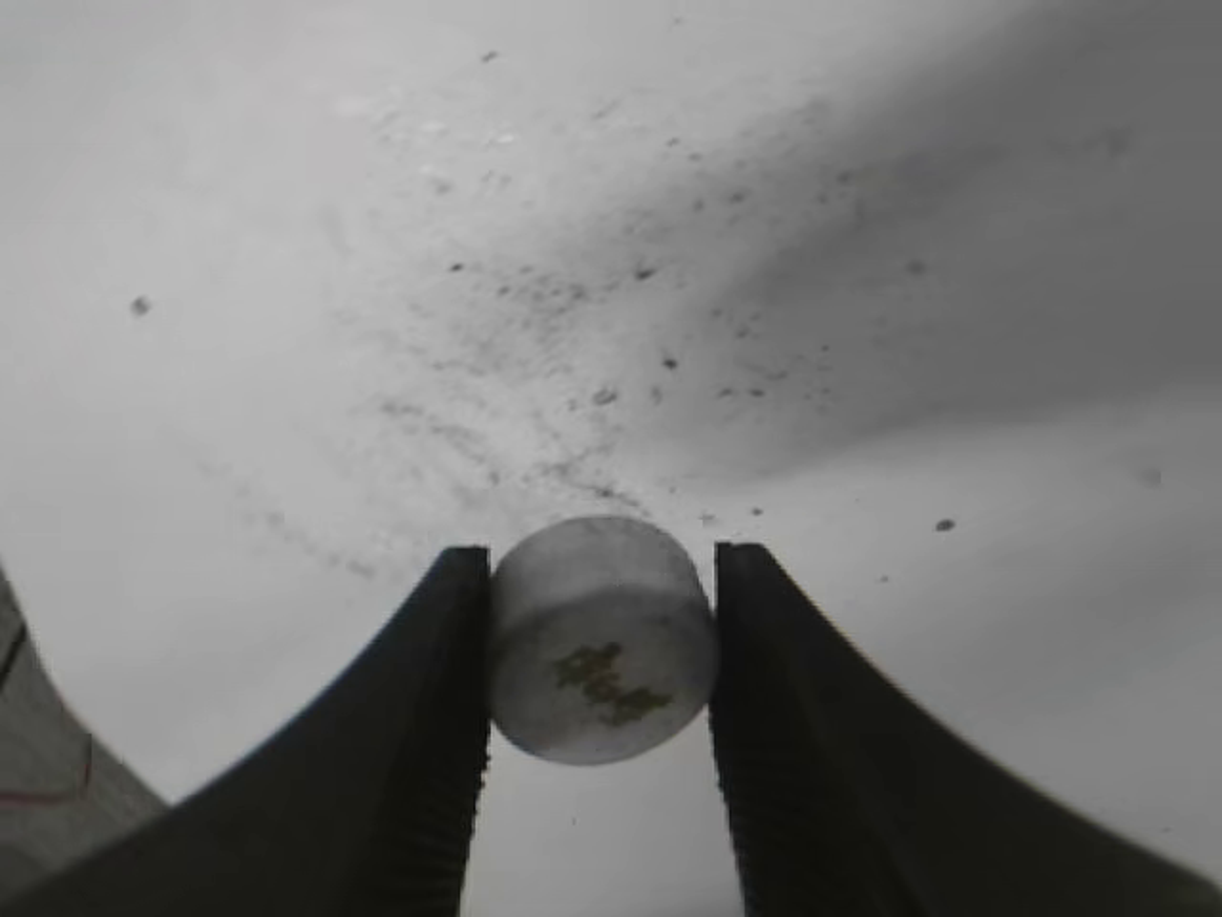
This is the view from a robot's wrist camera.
How much is the width of the cap at (598, 640)? Use inches.

1.0 in

How far is the cap at (598, 640) from where the picture was taken? Use inches.

I'd say 4.1 in.

